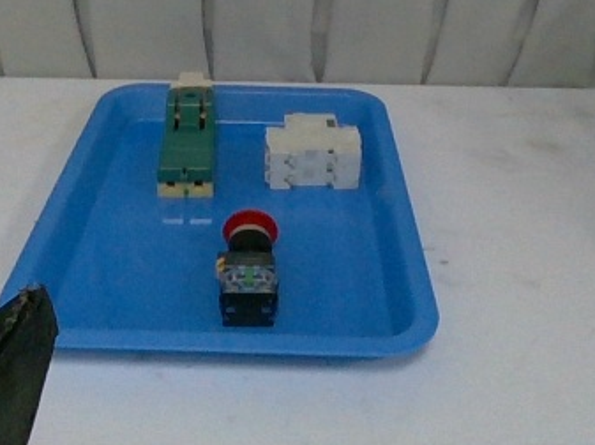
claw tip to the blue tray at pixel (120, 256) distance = 0.435 m
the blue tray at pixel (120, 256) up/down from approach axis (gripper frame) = 0.258 m down
